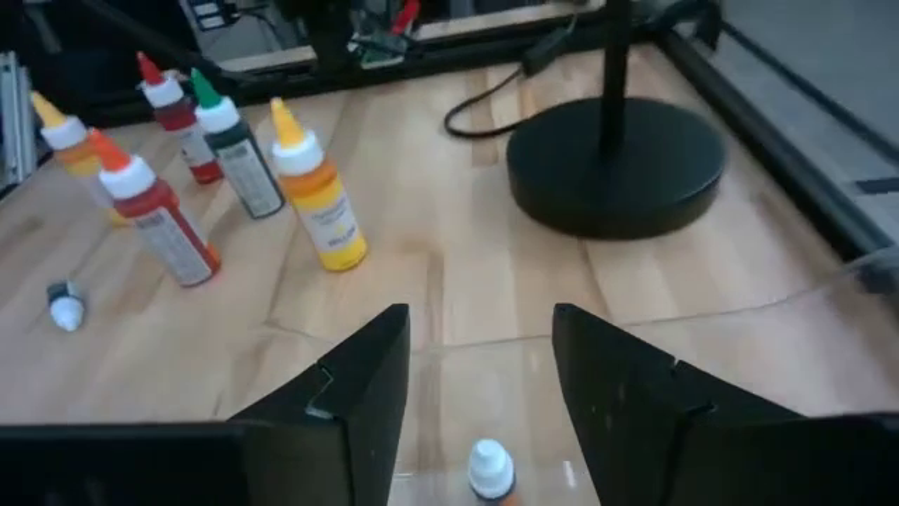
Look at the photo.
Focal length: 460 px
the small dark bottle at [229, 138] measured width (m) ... 0.03
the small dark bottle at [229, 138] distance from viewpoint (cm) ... 34
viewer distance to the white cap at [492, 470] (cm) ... 17
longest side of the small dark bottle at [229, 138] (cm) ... 12
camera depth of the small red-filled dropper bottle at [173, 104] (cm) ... 40
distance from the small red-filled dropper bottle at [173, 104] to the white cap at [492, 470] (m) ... 0.40
